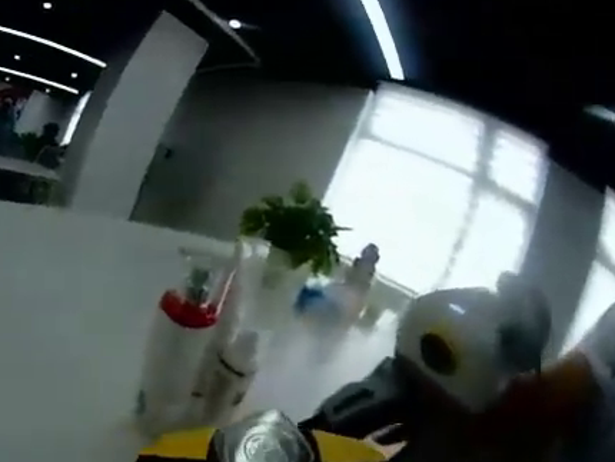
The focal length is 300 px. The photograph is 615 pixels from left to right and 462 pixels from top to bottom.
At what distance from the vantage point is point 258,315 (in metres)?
0.648

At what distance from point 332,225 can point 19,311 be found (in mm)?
1003

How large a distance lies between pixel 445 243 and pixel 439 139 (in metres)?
0.863

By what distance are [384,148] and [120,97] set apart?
2.229m

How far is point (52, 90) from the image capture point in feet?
10.881

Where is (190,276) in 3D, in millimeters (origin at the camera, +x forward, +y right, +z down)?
(202, -83, 31)

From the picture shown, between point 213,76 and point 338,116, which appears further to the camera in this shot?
point 213,76

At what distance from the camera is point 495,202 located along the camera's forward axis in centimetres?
205.5

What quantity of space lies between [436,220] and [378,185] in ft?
1.771

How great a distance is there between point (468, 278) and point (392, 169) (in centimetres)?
102.4

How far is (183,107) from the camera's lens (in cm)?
317.8

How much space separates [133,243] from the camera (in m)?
0.765

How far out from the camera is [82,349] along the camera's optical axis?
0.252 m

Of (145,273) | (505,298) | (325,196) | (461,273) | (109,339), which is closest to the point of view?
(505,298)

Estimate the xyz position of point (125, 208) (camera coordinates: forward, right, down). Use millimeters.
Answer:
(2452, -1667, -283)

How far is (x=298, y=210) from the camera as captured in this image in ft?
3.580

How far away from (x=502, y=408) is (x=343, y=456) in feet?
0.392

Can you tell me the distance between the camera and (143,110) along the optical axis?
89.48 inches

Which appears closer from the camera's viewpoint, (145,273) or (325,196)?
(145,273)

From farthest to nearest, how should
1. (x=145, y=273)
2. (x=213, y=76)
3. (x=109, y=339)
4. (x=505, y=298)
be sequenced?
(x=213, y=76) > (x=145, y=273) > (x=109, y=339) > (x=505, y=298)

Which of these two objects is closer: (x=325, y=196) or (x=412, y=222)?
(x=412, y=222)

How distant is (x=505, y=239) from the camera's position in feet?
6.528

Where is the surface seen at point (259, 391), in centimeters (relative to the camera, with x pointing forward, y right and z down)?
(35.0, -5.9, 20.7)
